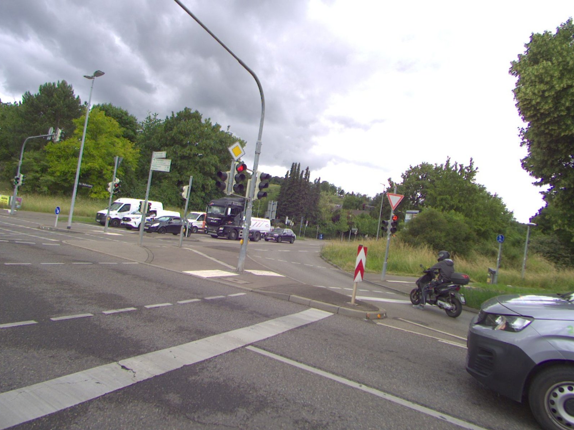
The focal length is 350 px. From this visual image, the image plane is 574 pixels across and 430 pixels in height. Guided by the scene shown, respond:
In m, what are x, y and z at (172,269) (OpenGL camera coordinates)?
(-3.20, -1.47, -9.76)

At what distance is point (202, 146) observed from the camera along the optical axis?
54387 millimetres

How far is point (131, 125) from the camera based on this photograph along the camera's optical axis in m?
62.1

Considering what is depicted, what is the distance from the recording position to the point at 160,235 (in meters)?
22.9

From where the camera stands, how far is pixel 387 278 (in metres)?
17.3

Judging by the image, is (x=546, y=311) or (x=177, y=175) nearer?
(x=546, y=311)

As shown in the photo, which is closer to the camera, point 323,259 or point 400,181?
point 323,259

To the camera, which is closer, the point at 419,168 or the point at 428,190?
the point at 428,190

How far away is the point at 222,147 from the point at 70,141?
2196 cm

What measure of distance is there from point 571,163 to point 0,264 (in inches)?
603

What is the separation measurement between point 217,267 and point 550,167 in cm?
1143

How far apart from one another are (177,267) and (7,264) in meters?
3.94

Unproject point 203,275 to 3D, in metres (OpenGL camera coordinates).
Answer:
(-2.26, -1.57, -9.44)

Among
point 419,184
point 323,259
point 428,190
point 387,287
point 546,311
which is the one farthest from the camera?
point 419,184

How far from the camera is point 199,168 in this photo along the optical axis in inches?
2157

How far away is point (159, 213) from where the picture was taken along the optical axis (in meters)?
29.8

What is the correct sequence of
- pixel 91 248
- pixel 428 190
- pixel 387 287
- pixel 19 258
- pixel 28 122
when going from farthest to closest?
pixel 28 122, pixel 428 190, pixel 387 287, pixel 91 248, pixel 19 258

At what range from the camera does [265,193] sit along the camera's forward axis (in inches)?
435

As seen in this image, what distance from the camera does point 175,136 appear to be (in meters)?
54.3

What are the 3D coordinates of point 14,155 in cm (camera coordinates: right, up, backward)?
(-3592, 750, -4594)

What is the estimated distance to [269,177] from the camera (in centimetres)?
1115

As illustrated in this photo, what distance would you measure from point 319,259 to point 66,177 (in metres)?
36.6

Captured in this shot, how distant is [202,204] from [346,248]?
36.0 meters
